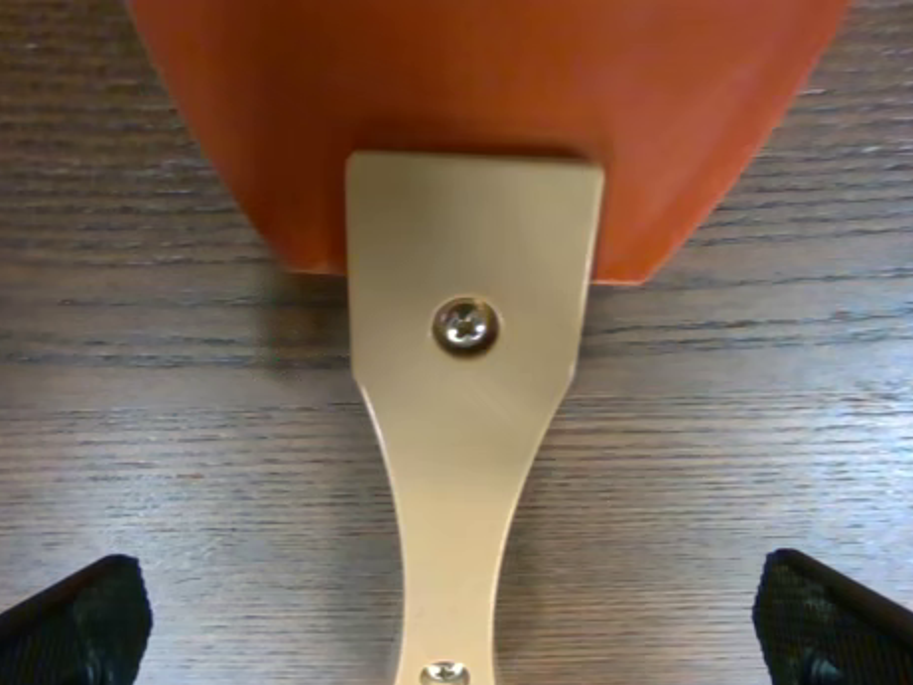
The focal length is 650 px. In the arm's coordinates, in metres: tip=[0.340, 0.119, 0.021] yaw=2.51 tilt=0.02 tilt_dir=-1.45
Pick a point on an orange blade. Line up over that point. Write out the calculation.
Orange blade: pixel (642, 86)
Going straight down, the gripper lands at: (452, 524)
Offset right in the picture ≈ 0.023 m
Offset up in the picture ≈ 0.068 m
Picture right, in the arm's axes = (cos(yaw), sin(yaw)) = (cos(2.51), sin(2.51)) = (-0.807, 0.590)
Picture up, in the arm's axes = (-sin(yaw), cos(yaw)) = (-0.590, -0.807)
Move = offset right × picture right + offset up × picture up = 0.023 × (-0.807, 0.590) + 0.068 × (-0.590, -0.807) = (-0.059, -0.041) m
Goal = tip + move = (0.340, 0.119) + (-0.059, -0.041) = (0.281, 0.078) m
Distance to move = √((-0.059)² + (-0.041)²) = 0.072 m
Lined up already (within 0.02 m)? 0.072 ≥ 0.02, so no
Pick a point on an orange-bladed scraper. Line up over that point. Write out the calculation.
Orange-bladed scraper: pixel (479, 151)
Going straight down, the gripper lands at: (452, 524)
Offset right in the picture ≈ 0.003 m
Offset up in the picture ≈ 0.060 m
Picture right, in the arm's axes = (cos(yaw), sin(yaw)) = (cos(2.51), sin(2.51)) = (-0.807, 0.590)
Picture up, in the arm's axes = (-sin(yaw), cos(yaw)) = (-0.590, -0.807)
Move = offset right × picture right + offset up × picture up = 0.003 × (-0.807, 0.590) + 0.060 × (-0.590, -0.807) = (-0.038, -0.047) m
Goal = tip + move = (0.340, 0.119) + (-0.038, -0.047) = (0.302, 0.072) m
Distance to move = √((-0.038)² + (-0.047)²) = 0.060 m
Lined up already (within 0.02 m)? 0.060 ≥ 0.02, so no
